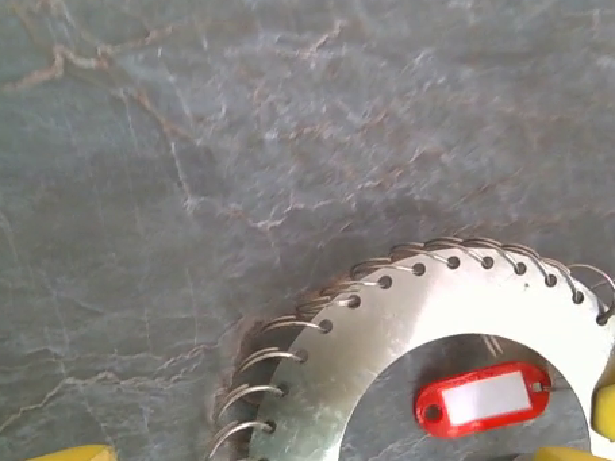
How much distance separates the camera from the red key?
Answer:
Depth: 7.6 in.
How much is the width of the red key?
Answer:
Close to 0.8 in.
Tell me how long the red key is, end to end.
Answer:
I make the red key about 1.9 in.
